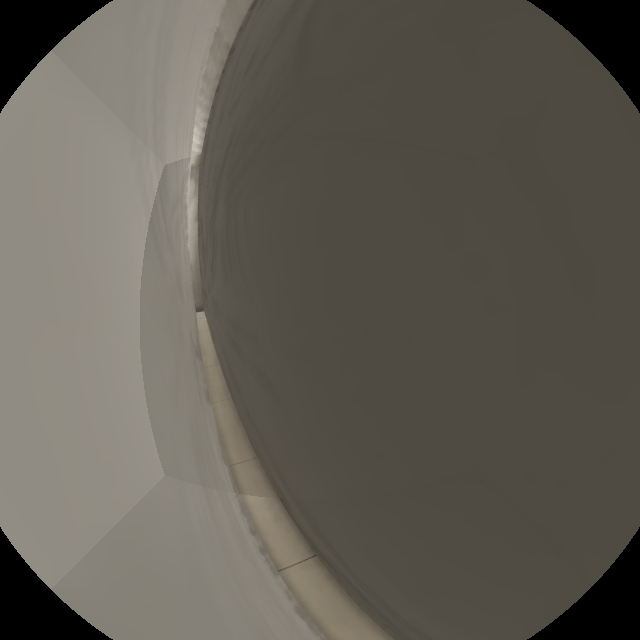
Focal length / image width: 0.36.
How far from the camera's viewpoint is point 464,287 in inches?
3.77

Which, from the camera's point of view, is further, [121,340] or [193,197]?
[193,197]

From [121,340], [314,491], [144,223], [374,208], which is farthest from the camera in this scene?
[314,491]

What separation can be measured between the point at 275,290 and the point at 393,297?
0.211m

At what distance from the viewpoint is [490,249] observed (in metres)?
0.080

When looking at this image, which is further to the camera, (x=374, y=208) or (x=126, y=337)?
(x=374, y=208)

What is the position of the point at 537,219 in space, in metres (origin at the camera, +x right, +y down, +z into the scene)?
(0.088, -0.041, 0.057)

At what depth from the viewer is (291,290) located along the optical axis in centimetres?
27.0

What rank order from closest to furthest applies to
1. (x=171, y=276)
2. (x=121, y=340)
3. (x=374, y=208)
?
(x=121, y=340) → (x=374, y=208) → (x=171, y=276)

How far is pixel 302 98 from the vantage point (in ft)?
0.574

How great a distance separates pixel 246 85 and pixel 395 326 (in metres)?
0.710

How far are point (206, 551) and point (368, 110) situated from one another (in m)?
0.329

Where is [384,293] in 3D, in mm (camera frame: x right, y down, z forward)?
(42, -17, 144)

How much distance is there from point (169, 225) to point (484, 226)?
1.696ft

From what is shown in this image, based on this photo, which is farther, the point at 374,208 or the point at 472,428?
the point at 374,208

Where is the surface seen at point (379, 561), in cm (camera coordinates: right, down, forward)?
(8.4, 34.2, 18.7)

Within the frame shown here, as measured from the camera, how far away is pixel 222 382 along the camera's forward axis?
5.587 feet

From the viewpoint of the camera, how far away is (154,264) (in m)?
0.218

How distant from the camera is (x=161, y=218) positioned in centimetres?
27.0

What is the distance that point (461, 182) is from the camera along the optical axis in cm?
8.2

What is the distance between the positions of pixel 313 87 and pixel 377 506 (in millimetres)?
449

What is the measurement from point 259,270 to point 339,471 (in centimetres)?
32.6

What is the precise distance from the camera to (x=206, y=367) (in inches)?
75.65
